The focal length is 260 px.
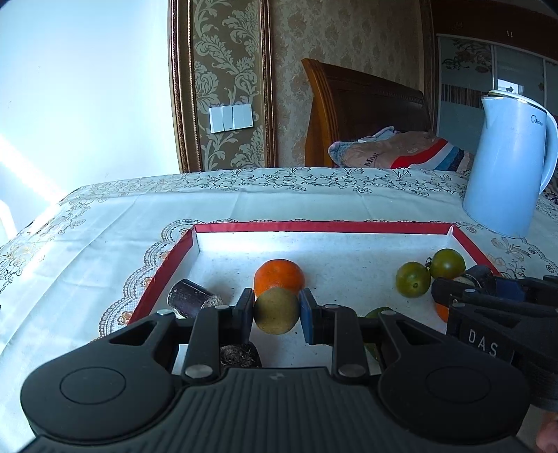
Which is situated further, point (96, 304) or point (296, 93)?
point (296, 93)

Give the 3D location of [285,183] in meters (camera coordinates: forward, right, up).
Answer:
(0.491, 0.020, 0.093)

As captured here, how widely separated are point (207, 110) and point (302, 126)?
0.528 meters

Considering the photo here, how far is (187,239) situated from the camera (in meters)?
0.265

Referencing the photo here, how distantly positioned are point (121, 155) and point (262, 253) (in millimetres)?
676

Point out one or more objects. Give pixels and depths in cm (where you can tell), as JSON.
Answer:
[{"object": "lace-patterned tabletop", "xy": [104, 223]}, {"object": "tray", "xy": [467, 241], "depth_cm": 23.8}, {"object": "glossy orange", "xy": [279, 277], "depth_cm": 20.6}, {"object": "dark cane stub", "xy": [190, 299], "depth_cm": 18.4}]

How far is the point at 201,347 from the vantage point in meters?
0.071

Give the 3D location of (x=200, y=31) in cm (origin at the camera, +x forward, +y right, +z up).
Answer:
(63.2, -24.1, 64.6)

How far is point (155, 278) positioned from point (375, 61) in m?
1.865

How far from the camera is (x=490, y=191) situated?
31.1 centimetres

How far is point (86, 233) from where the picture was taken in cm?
34.2

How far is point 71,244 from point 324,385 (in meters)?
0.416

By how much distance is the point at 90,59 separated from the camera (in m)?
0.495

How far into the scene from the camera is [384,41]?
139.6cm

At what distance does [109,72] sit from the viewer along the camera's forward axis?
1.814 ft

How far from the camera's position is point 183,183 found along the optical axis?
0.515 meters

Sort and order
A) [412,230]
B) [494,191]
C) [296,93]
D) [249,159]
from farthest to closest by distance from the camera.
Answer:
1. [296,93]
2. [249,159]
3. [494,191]
4. [412,230]

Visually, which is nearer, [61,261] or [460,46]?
[61,261]
